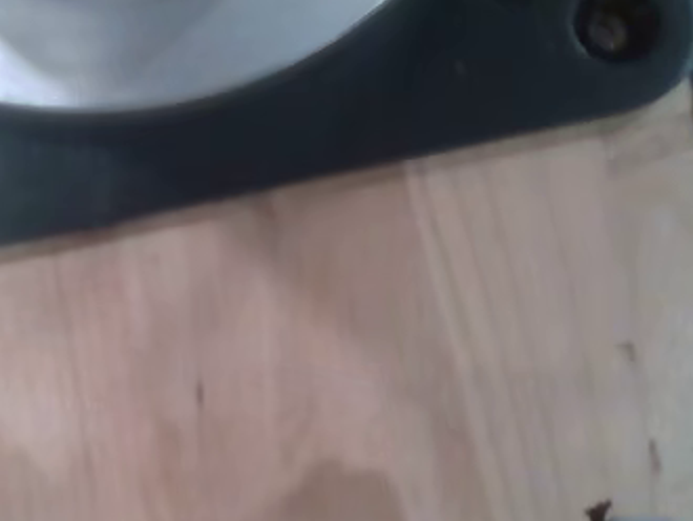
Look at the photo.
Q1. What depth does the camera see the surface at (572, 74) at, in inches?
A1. 7.0 in or so.

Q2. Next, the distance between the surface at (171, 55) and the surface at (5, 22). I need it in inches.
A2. Just about 0.9 in.

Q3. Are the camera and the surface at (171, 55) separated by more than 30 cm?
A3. No.

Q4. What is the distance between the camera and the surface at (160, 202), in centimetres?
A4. It's about 17.1 cm away.

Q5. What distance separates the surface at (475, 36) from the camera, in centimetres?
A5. I'd estimate 17.6 cm.

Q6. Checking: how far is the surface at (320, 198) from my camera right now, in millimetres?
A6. 178 mm or so.

